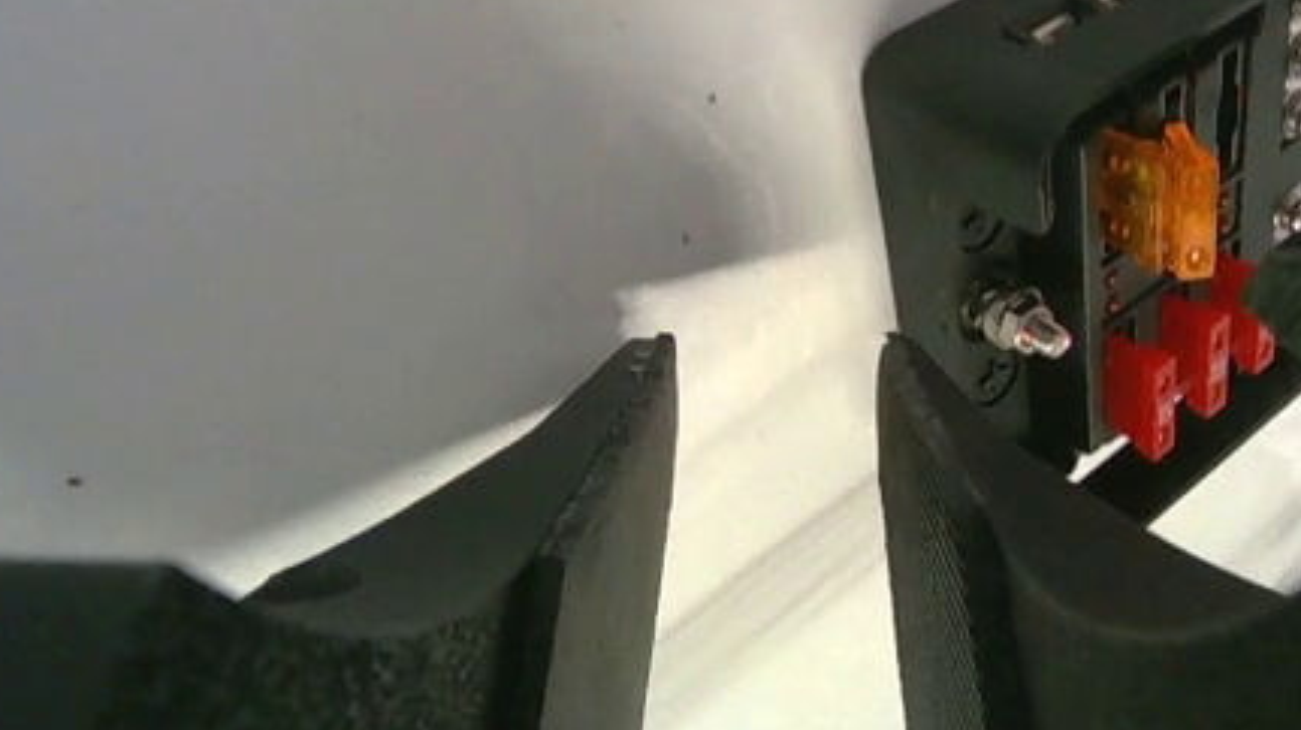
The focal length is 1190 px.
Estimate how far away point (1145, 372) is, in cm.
17.2
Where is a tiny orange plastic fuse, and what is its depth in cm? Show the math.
Location: (1154, 182)
Opposite edges: (1159, 140), (1159, 269)
Apparent size = 269 − 140 = 129 px
Actual size ≈ 1.8 cm
Depth = focal length × actual size / apparent size = 1190 × 1.8 / 129 = 16.6 cm
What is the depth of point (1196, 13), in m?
0.149
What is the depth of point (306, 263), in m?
0.123
